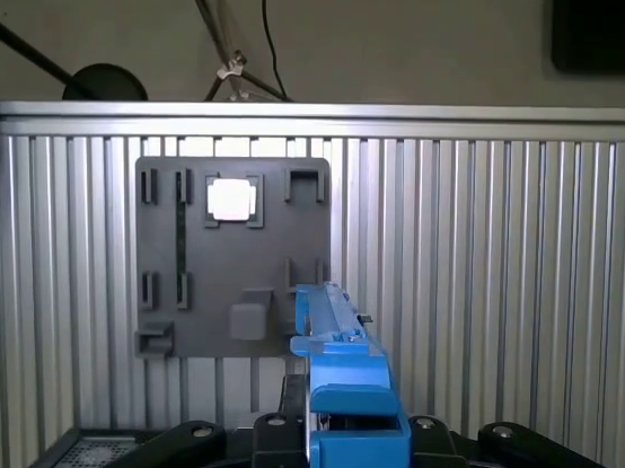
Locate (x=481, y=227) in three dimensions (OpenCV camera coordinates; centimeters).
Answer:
(18.8, -0.7, 50.7)

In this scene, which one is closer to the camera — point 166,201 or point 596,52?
point 166,201

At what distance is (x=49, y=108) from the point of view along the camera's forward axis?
1.541ft

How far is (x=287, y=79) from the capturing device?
129.2cm

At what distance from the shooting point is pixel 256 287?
18.80 inches

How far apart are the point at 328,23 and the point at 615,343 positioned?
1.118 meters

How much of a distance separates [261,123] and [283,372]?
10.77 inches

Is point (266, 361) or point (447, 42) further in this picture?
point (447, 42)

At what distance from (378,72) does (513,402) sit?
1043 mm

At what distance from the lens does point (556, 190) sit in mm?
515

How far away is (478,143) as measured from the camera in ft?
1.667

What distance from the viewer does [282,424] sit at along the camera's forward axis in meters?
0.109

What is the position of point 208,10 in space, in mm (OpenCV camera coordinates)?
(-160, -342, 689)

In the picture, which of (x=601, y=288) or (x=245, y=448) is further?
(x=601, y=288)

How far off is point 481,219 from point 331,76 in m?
0.919

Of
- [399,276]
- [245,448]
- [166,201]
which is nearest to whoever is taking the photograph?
[245,448]

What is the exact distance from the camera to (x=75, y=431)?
46.1 cm

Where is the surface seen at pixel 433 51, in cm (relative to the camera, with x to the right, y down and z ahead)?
(35.2, -53.1, 133.3)

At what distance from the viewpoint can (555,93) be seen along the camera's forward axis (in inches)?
53.31

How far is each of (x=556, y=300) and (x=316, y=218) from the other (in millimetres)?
290

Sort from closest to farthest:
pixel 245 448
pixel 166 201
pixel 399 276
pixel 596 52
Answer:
pixel 245 448
pixel 166 201
pixel 399 276
pixel 596 52

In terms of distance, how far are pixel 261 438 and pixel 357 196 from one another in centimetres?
40.8

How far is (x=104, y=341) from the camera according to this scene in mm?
471
